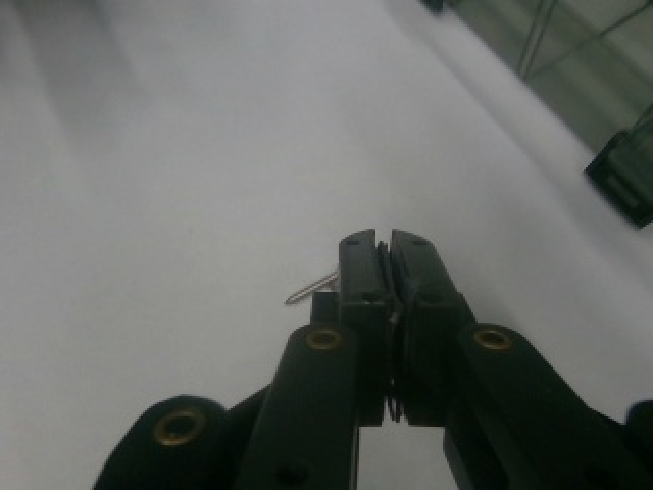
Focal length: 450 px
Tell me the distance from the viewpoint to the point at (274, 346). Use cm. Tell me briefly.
About 15.6 centimetres.

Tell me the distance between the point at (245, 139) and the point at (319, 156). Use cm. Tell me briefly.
Around 3.3 centimetres, point to point.

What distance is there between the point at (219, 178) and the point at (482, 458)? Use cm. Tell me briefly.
Estimated: 15.0 centimetres.

